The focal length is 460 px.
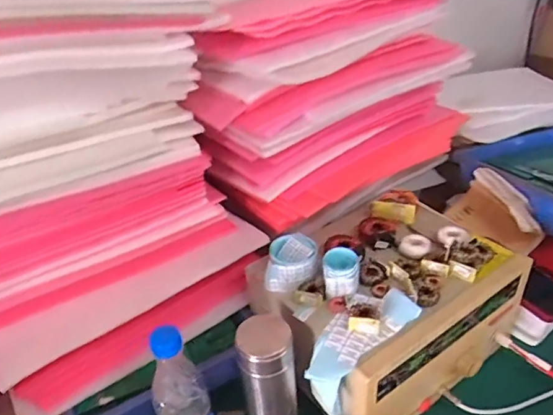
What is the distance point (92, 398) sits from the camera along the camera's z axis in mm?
598

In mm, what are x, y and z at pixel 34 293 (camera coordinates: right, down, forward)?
(-325, 116, 605)

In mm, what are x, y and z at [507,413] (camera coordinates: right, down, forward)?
(300, 268, 596)

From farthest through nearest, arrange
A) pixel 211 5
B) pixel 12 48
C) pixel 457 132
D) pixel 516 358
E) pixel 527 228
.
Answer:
pixel 457 132 > pixel 527 228 > pixel 516 358 > pixel 211 5 > pixel 12 48

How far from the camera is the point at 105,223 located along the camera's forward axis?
24.60 inches

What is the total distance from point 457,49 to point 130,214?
543 mm

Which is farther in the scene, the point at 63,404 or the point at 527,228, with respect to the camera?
the point at 527,228

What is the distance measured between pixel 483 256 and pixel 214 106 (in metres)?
0.424

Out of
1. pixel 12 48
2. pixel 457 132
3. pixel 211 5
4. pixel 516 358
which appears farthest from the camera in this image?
pixel 457 132

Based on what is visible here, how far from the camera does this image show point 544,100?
1.005m

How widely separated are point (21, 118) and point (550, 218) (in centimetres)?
75.0

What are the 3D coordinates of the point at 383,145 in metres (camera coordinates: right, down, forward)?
(0.187, -0.109, 0.808)

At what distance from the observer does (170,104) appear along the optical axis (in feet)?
2.065

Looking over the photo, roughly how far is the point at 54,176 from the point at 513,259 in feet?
1.988

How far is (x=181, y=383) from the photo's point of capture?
19.06 inches

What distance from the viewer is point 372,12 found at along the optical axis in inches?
27.41

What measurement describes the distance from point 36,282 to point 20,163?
165 mm

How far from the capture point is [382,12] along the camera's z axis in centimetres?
69.8

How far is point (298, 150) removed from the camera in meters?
0.663

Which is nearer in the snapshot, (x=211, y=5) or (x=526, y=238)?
(x=211, y=5)

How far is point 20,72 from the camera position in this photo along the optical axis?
50.1cm

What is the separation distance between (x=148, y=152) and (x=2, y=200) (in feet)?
0.606

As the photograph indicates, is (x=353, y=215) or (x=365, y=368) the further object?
(x=353, y=215)
